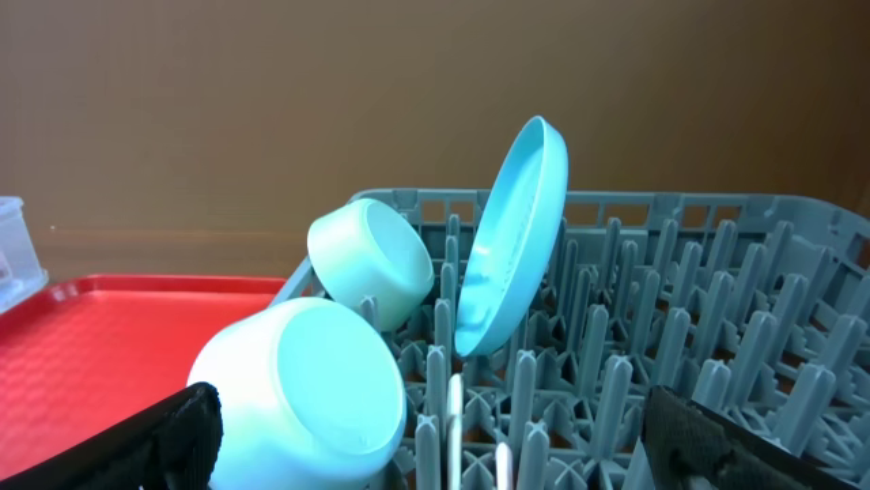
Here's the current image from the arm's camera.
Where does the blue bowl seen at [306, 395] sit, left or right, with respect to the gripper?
left
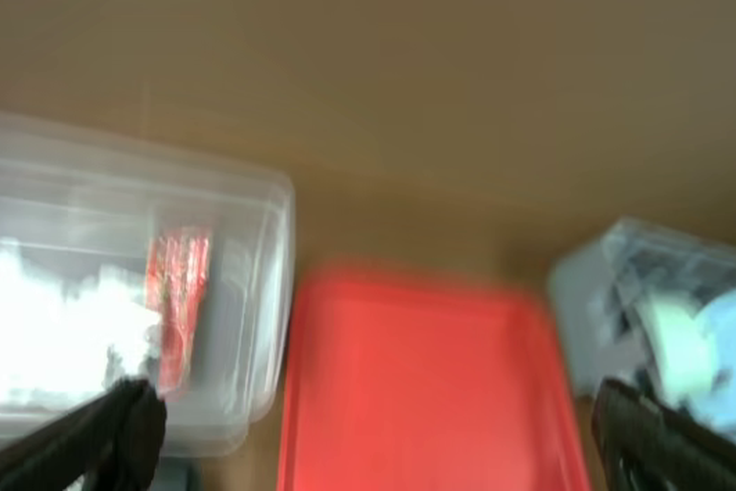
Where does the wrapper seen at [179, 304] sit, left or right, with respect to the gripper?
left
